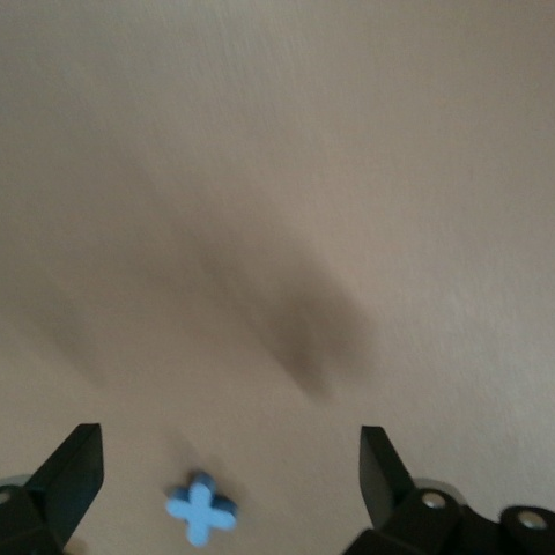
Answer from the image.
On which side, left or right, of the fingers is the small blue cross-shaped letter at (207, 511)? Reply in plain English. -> Aligning the TCP with the small blue cross-shaped letter at (207, 511) requires a shift to the left.
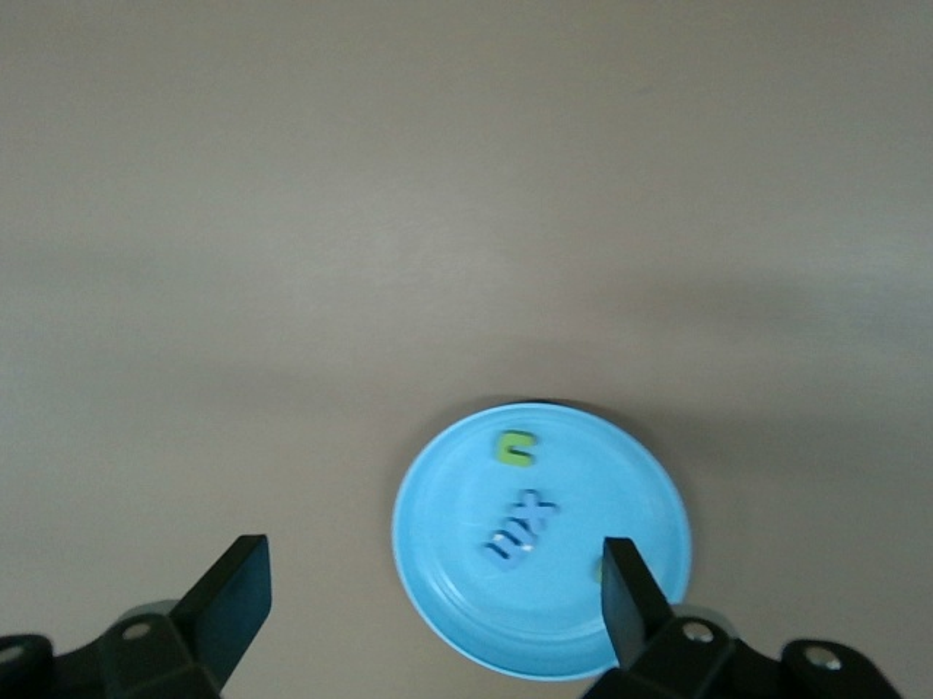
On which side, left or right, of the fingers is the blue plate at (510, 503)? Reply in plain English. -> Aligning the TCP with the blue plate at (510, 503) requires a shift to the right.
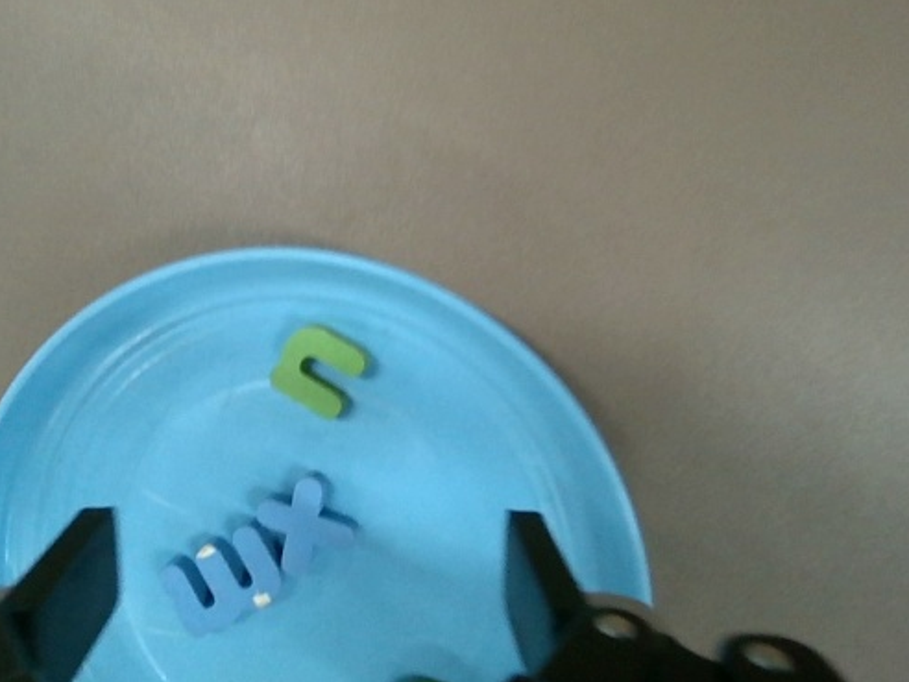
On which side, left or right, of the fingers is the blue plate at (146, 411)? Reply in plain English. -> Aligning the TCP with the blue plate at (146, 411) requires a shift to the left.
